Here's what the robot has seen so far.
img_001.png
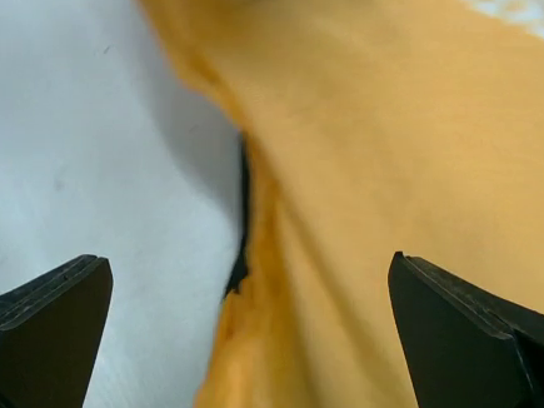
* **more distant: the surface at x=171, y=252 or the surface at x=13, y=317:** The surface at x=171, y=252.
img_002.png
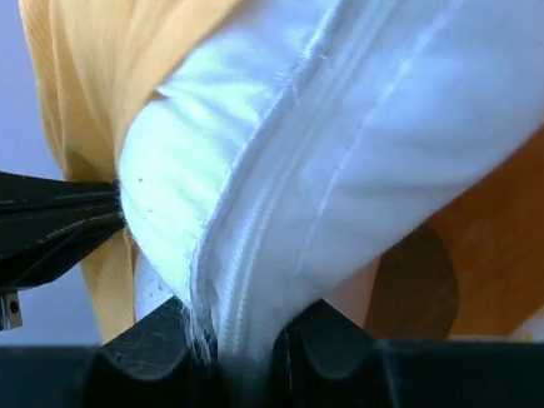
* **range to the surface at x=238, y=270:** 9.2cm.
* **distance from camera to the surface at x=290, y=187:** 9.2cm.
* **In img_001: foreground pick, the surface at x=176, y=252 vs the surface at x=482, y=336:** The surface at x=482, y=336.
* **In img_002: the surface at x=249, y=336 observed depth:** 9.1cm.
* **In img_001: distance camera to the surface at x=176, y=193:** 43.6cm.
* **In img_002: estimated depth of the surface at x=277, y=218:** 9.3cm.
